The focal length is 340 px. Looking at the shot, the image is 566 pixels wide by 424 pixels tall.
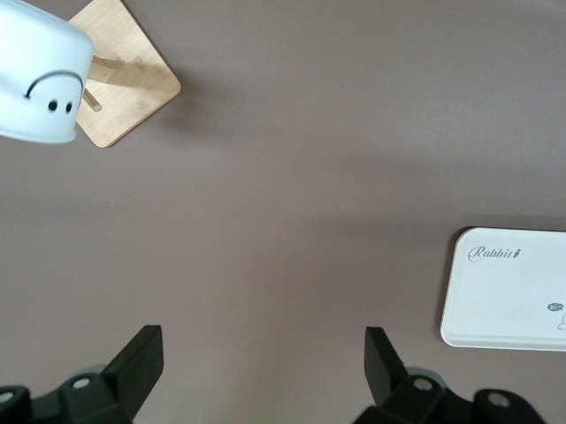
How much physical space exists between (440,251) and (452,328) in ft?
0.479

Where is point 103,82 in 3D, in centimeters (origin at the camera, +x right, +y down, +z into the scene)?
(-26.7, -19.5, 49.6)

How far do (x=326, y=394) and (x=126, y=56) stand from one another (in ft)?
2.167

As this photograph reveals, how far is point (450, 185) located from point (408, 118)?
0.130m

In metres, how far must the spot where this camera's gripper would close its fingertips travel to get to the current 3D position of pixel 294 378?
0.524

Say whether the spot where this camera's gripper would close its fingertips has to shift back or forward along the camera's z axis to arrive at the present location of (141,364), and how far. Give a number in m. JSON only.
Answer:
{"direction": "back", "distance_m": 0.036}

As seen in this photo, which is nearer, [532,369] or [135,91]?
[135,91]

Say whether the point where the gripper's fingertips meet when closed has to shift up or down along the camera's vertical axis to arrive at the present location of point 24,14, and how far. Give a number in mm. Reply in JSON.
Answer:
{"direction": "up", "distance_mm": 202}

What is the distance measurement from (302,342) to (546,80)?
0.573 m

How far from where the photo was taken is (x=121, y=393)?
0.115 m

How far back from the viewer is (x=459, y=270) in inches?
22.83

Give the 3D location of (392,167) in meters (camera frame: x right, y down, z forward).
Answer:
(0.168, -0.077, 0.542)

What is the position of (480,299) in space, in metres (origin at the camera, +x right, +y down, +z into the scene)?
(0.340, 0.145, 0.593)

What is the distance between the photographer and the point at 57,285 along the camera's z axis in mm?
581

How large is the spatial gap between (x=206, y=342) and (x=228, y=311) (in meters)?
0.074

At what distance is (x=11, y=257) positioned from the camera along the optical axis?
0.569 meters

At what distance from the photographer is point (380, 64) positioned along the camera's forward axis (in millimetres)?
506

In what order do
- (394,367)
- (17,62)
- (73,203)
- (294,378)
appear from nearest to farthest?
(394,367) < (17,62) < (73,203) < (294,378)

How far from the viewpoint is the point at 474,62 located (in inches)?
19.95

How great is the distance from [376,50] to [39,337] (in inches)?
29.17

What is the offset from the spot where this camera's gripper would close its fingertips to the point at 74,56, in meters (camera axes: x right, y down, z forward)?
(-0.156, -0.187, 0.103)

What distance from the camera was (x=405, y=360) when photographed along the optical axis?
0.624 metres

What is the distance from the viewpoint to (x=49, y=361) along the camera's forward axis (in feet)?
2.018

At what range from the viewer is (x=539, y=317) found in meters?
0.605

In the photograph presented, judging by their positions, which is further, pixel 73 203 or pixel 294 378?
pixel 294 378

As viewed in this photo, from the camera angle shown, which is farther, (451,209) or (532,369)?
(532,369)

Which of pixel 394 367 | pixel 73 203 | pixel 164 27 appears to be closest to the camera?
pixel 394 367
